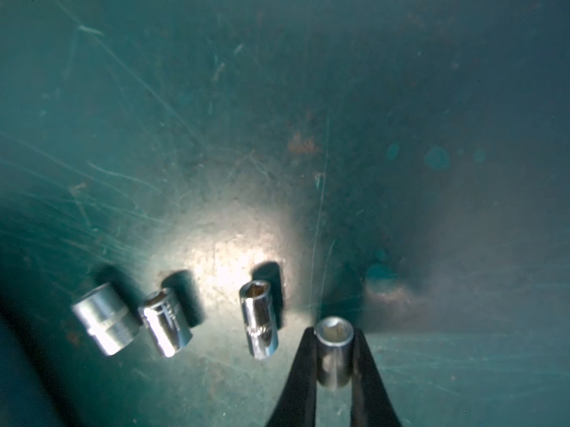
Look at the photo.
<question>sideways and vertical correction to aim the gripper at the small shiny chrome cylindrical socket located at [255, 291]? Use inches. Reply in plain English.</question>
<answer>0.9 inches left and 1.0 inches up.</answer>
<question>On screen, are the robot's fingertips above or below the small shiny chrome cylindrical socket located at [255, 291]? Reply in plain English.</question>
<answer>The robot's fingertips appear below the small shiny chrome cylindrical socket located at [255, 291] in the camera image.</answer>
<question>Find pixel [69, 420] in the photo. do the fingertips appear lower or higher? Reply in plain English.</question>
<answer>The fingertips are higher in the photo.</answer>
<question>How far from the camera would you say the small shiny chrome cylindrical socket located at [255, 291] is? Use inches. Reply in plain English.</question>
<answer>Approximately 3.5 inches.</answer>
